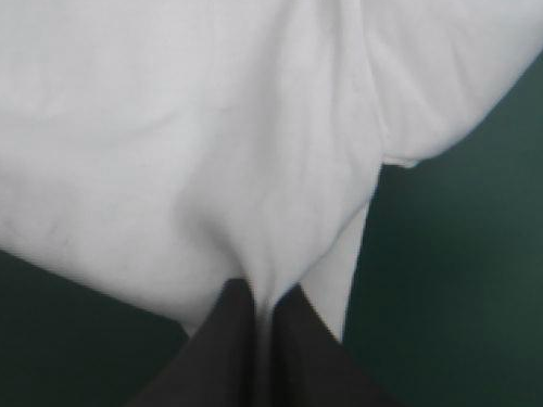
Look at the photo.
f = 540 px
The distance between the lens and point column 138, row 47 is 16.3 centimeters.
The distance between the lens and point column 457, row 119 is 15.4 centimeters.
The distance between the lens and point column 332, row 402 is 7.4 centimeters.
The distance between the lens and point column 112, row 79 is 16.3 centimeters.
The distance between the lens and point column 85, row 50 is 16.5 centimeters.
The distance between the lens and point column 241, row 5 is 16.0 centimeters.
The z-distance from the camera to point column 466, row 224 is 17.1 centimeters.
